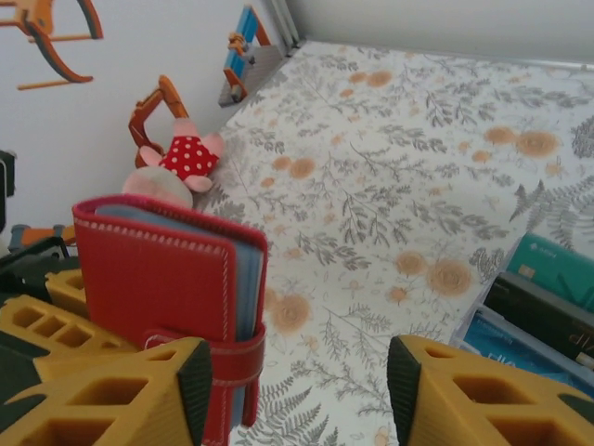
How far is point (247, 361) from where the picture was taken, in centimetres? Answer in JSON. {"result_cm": 14.3}
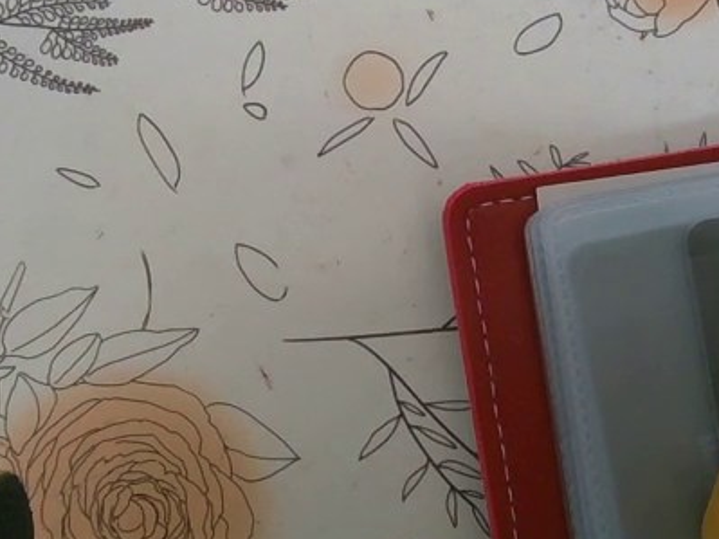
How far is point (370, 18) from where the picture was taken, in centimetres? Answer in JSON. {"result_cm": 10.7}
